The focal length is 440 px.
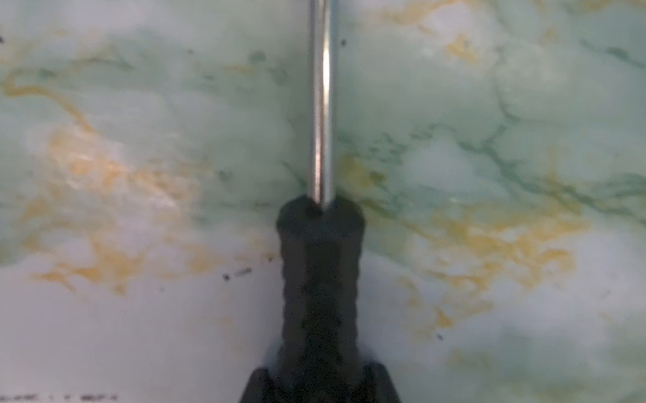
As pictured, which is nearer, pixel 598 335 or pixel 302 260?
pixel 302 260

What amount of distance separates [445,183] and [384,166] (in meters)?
0.012

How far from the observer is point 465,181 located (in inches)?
3.33

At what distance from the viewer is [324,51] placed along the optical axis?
0.072 meters

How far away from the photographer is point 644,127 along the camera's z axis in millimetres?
81

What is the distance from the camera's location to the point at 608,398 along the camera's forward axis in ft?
0.347

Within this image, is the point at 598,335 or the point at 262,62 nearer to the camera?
the point at 262,62

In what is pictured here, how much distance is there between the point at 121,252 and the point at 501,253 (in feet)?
0.250

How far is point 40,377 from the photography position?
100 mm

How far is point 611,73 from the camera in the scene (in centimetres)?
7.7

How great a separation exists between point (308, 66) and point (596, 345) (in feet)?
0.270

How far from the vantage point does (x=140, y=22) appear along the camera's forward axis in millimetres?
71

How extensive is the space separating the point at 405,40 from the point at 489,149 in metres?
0.025

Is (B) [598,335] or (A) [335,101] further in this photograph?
(B) [598,335]

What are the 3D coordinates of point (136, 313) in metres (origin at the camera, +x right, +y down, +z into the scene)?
(-0.039, 0.022, 0.094)

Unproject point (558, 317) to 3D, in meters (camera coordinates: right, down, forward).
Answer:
(0.048, 0.022, 0.097)

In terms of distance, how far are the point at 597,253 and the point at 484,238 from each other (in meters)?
0.022

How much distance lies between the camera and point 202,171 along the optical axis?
82 millimetres

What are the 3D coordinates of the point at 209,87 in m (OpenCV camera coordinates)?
(-0.020, -0.020, 0.076)

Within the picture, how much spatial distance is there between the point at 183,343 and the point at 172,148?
4.2cm

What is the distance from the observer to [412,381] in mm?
103
